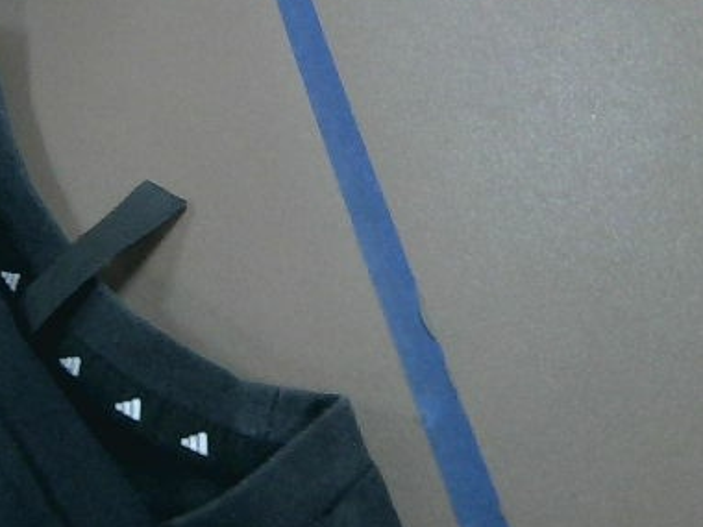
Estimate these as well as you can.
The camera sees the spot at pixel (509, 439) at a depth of 190 mm.
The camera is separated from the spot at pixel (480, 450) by 190 mm.
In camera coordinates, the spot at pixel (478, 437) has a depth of 191 mm.
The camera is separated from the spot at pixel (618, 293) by 201 mm.
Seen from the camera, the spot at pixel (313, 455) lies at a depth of 180 mm.
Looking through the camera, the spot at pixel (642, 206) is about 209 mm away.
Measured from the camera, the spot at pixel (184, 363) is 200 mm away.
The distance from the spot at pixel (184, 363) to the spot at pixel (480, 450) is 70 mm.
